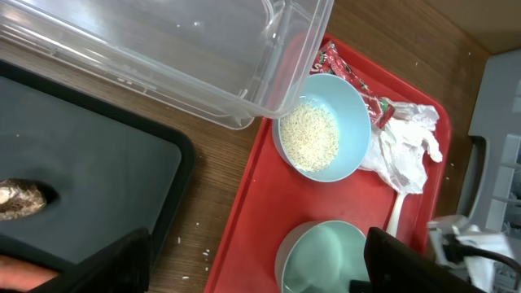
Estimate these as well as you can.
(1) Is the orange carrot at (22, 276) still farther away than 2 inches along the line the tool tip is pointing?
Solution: yes
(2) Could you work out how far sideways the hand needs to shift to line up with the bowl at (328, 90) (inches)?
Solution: 3.2 inches to the right
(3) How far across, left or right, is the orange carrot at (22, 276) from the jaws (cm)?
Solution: 19.7 centimeters to the left
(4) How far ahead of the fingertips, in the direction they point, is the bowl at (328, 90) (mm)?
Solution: ~239 millimeters
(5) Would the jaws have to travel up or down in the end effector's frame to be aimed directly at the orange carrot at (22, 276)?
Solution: down
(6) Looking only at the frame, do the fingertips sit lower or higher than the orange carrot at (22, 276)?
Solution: higher
